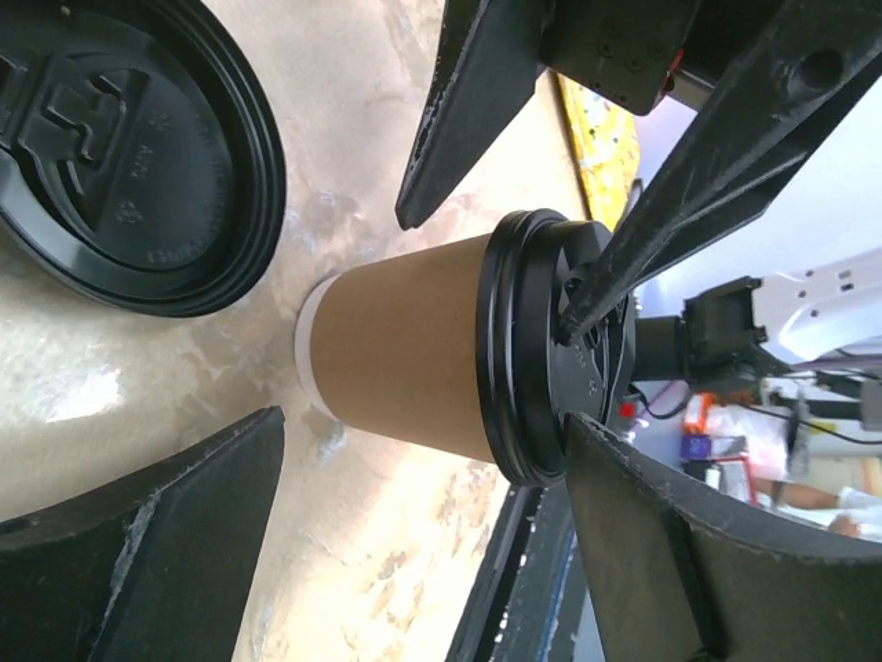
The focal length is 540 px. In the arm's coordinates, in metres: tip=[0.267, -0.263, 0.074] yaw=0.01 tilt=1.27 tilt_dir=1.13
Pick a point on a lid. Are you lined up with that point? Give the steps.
Lid: pixel (142, 162)
Where the gripper would land if lowered straight down: (420, 424)
Gap right in the picture ~ -0.055 m
Gap up in the picture ~ 0.072 m
Picture right, in the arm's axes = (cos(yaw), sin(yaw)) = (cos(0.01), sin(0.01)) = (1.000, 0.010)
Picture up, in the arm's axes = (-sin(yaw), cos(yaw)) = (-0.010, 1.000)
Move = gap right * picture right + gap up * picture up = -0.055 * (1.000, 0.010) + 0.072 * (-0.010, 1.000) = (-0.056, 0.071) m
Goal = tip + move = (0.267, -0.263) + (-0.056, 0.071) = (0.211, -0.192) m
Distance to move = sqrt((-0.056)**2 + 0.071**2) = 0.090 m
Lined up (within 0.02 m)? 0.090 >= 0.02, so no
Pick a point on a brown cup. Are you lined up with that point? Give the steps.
Brown cup: pixel (383, 345)
Where the gripper would land if lowered straight down: (420, 424)
Gap right in the picture ~ 0.001 m
Gap up in the picture ~ 0.024 m
Picture right, in the arm's axes = (cos(yaw), sin(yaw)) = (cos(0.01), sin(0.01)) = (1.000, 0.010)
Picture up, in the arm's axes = (-sin(yaw), cos(yaw)) = (-0.010, 1.000)
Move = gap right * picture right + gap up * picture up = 0.001 * (1.000, 0.010) + 0.024 * (-0.010, 1.000) = (0.001, 0.024) m
Goal = tip + move = (0.267, -0.263) + (0.001, 0.024) = (0.268, -0.239) m
Distance to move = sqrt(0.001**2 + 0.024**2) = 0.024 m
Lined up (within 0.02 m)? 0.024 >= 0.02, so no
